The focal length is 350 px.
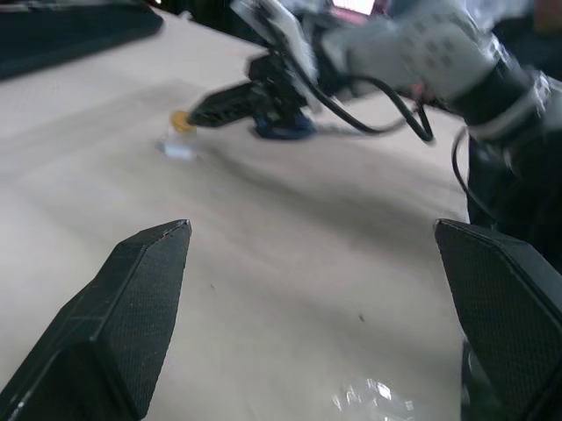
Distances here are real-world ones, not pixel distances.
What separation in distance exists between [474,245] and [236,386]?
5.57 inches

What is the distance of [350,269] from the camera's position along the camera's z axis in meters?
0.259

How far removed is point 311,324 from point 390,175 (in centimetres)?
22.6

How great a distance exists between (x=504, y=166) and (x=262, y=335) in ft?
0.873

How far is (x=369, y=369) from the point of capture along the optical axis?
20.0cm

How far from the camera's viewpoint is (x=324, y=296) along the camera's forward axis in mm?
234

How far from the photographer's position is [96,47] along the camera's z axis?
18.02 inches

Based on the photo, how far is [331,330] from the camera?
0.215 metres

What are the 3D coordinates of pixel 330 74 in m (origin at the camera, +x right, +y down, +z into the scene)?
(0.039, -0.113, 0.285)

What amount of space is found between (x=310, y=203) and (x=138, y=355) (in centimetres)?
25.3

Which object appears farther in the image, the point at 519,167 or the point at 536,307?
the point at 519,167

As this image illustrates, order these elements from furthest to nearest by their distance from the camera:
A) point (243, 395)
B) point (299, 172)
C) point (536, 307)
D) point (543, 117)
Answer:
point (299, 172) > point (543, 117) > point (243, 395) > point (536, 307)

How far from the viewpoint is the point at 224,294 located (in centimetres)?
21.5

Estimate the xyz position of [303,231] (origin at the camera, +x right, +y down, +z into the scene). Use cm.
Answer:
(1.7, 1.6, 27.9)

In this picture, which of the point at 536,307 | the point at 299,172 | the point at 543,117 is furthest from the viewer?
the point at 299,172

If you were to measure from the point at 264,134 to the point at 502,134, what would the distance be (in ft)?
0.743

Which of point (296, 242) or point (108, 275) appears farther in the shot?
point (296, 242)

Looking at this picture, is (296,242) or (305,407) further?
(296,242)

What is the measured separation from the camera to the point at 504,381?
0.226 feet

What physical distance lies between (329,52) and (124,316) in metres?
0.269

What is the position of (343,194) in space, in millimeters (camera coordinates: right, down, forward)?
(59, -17, 335)

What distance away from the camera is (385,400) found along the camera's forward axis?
0.189m

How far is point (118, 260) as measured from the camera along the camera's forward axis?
0.233 feet
